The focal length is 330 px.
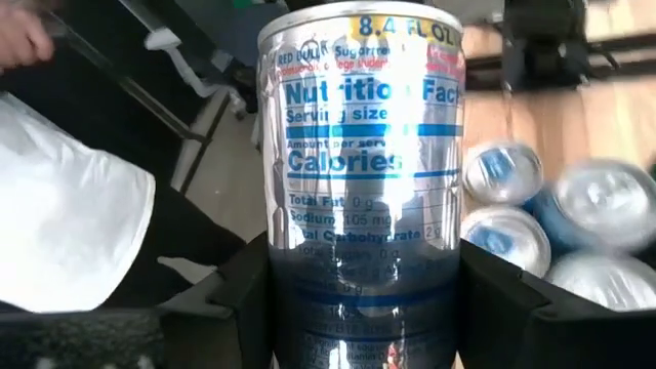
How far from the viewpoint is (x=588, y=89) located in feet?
1.73

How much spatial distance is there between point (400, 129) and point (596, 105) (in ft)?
1.98

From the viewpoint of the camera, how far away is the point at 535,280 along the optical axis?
0.230 feet

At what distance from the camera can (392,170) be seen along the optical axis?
0.216ft

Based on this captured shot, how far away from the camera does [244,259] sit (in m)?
0.08

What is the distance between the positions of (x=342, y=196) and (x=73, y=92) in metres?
2.30

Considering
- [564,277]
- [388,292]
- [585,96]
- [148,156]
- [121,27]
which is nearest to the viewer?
[388,292]

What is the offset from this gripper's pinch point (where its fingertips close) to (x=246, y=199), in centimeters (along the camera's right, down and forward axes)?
(-51.6, 6.9, 179.5)

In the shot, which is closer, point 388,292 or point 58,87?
point 388,292

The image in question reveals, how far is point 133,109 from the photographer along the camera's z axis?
6.882 feet

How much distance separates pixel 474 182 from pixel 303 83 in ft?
0.64

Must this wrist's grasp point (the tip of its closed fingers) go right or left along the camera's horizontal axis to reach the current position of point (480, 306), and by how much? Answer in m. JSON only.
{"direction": "right", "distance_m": 0.023}

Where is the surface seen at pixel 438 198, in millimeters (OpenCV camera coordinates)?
(22, 3, 70)

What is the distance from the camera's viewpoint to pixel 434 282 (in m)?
0.07

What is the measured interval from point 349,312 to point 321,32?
0.183ft

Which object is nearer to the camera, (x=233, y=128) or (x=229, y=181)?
(x=229, y=181)

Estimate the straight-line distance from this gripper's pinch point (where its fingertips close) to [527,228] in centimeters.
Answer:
14.3

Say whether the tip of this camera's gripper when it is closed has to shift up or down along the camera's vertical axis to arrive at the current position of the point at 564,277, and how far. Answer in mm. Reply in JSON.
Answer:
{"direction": "down", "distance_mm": 37}

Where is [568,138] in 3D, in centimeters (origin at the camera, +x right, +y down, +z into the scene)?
(35.6, -6.9, 50.0)

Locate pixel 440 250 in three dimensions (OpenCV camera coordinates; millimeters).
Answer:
(23, 14, 72)

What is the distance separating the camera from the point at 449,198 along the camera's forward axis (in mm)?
73

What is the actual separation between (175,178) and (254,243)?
8.062 feet

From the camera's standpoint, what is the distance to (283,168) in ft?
0.24

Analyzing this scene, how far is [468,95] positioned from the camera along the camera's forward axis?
0.61 meters

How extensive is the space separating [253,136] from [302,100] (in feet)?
6.87

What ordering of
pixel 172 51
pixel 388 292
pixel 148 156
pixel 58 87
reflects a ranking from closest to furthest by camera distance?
pixel 388 292
pixel 172 51
pixel 58 87
pixel 148 156
